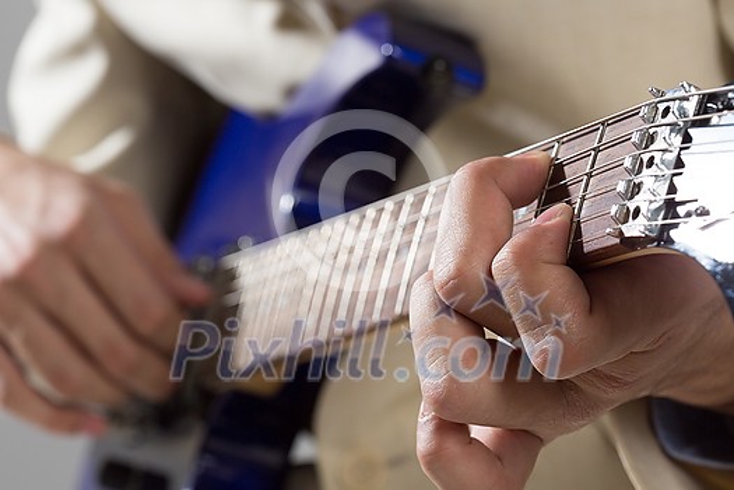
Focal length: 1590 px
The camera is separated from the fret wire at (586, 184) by 51.9 cm.
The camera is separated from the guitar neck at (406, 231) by 66.6 cm.
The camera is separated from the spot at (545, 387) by 52.7 cm.
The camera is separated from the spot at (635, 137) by 50.6 cm.
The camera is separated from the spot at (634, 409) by 55.6 cm.
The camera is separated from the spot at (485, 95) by 83.4 cm.
